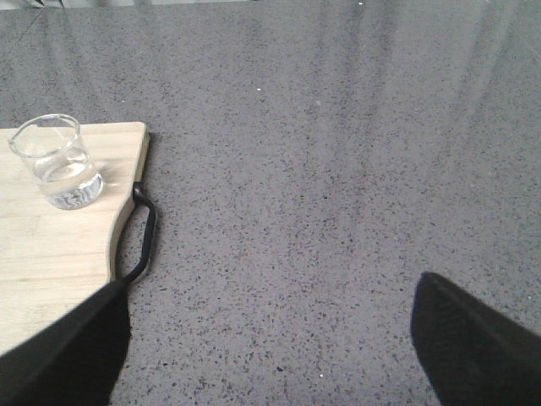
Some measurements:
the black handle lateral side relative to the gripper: Left
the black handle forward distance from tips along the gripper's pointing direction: 9.1 inches
